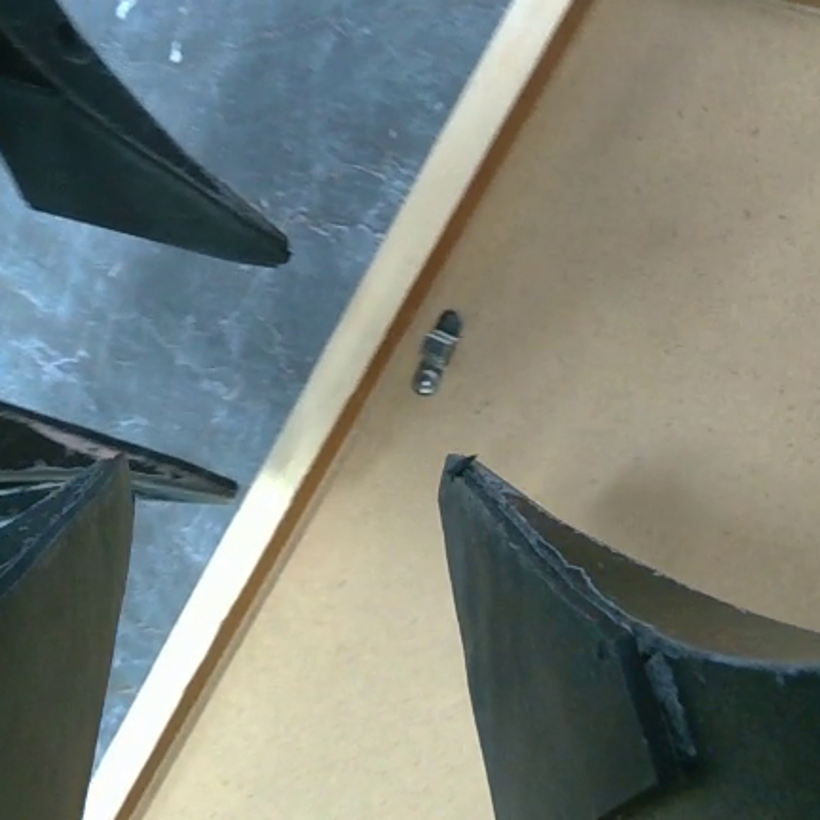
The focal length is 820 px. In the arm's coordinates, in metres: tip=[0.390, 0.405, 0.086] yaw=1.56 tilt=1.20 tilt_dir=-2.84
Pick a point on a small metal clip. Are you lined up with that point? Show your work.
Small metal clip: at (441, 340)
Spot straight below the gripper: (458, 494)
Error right in the image ≈ -0.001 m
Error up in the image ≈ 0.038 m
Image right, in the arm's axes = (cos(yaw), sin(yaw)) = (cos(1.56), sin(1.56)) = (0.011, 1.000)
Image up, in the arm's axes = (-sin(yaw), cos(yaw)) = (-1.000, 0.011)
Move = error right × image right + error up × image up = -0.001 × (0.011, 1.000) + 0.038 × (-1.000, 0.011) = (-0.038, -0.001) m
New position = tip + move = (0.390, 0.405) + (-0.038, -0.001) = (0.352, 0.404) m
Length of the move = √((-0.038)² + (-0.001)²) = 0.038 m
Lined up (within 0.02 m)? 0.038 ≥ 0.02, so no
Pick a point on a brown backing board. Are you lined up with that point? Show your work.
Brown backing board: at (769, 283)
Spot straight below the gripper: (458, 494)
Error right in the image ≈ 0.072 m
Error up in the image ≈ 0.038 m
Image right, in the arm's axes = (cos(yaw), sin(yaw)) = (cos(1.56), sin(1.56)) = (0.011, 1.000)
Image up, in the arm's axes = (-sin(yaw), cos(yaw)) = (-1.000, 0.011)
Move = error right × image right + error up × image up = 0.072 × (0.011, 1.000) + 0.038 × (-1.000, 0.011) = (-0.037, 0.072) m
New position = tip + move = (0.390, 0.405) + (-0.037, 0.072) = (0.353, 0.477) m
Length of the move = √((-0.037)² + 0.072²) = 0.081 m
Lined up (within 0.02 m)? 0.081 ≥ 0.02, so no
